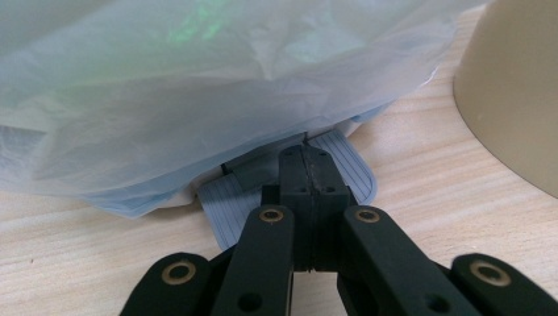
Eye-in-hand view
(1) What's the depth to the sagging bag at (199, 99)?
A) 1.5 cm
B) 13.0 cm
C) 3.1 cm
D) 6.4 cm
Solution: D)
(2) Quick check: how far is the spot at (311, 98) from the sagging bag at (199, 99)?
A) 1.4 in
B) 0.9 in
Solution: A)
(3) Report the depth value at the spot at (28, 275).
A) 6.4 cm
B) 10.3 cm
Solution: B)
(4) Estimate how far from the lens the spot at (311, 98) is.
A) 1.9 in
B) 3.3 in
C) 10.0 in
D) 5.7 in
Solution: B)
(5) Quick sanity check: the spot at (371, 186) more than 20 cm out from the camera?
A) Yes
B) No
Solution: B)
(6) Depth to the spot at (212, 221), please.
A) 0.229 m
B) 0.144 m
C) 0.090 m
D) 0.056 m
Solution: C)
